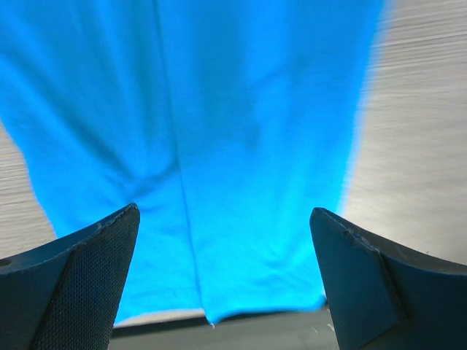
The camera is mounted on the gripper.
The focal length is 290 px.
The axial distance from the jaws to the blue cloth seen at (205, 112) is 0.05 m.
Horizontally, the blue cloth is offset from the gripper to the left.
